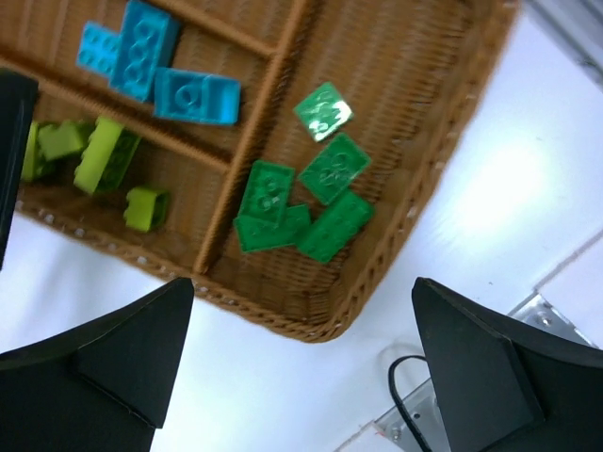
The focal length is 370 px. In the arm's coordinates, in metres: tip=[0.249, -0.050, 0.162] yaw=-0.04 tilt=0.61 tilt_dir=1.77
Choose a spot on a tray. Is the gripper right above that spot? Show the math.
Tray: at (274, 315)
Spot straight below the gripper: (334, 210)
Gap right in the picture: about -0.044 m
Gap up in the picture: about -0.080 m
Picture right, in the arm's axes = (cos(yaw), sin(yaw)) = (cos(-0.04), sin(-0.04)) = (0.999, -0.040)
Picture up, in the arm's axes = (-sin(yaw), cos(yaw)) = (0.040, 0.999)
Move = gap right * picture right + gap up * picture up = -0.044 * (0.999, -0.040) + (-0.080) * (0.040, 0.999) = (-0.047, -0.078) m
Target = tip + move = (0.249, -0.050) + (-0.047, -0.078) = (0.202, -0.128) m
Distance to move = sqrt((-0.047)^2 + (-0.078)^2) = 0.091 m
Lined up (within 0.02 m)? 0.091 >= 0.02, so no
